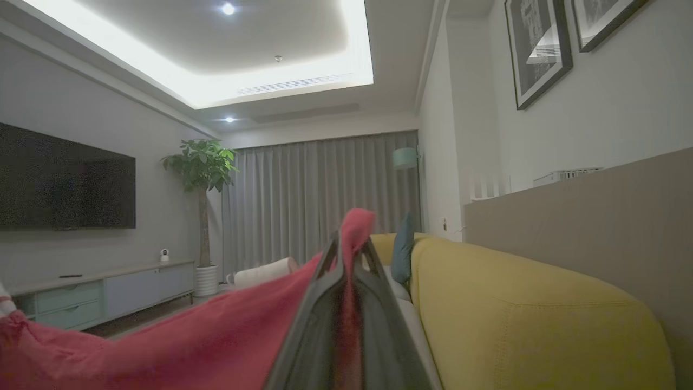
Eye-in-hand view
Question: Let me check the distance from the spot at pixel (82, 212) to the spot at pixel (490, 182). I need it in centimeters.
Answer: approx. 312.9 centimeters

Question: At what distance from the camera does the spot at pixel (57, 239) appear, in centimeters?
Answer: approx. 200.7 centimeters

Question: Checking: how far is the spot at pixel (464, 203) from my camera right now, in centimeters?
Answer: approx. 170.8 centimeters

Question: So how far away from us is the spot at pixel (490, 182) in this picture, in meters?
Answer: approx. 1.649 meters

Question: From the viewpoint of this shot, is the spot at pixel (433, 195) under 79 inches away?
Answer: no

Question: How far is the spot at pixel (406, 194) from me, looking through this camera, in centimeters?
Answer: approx. 374.3 centimeters

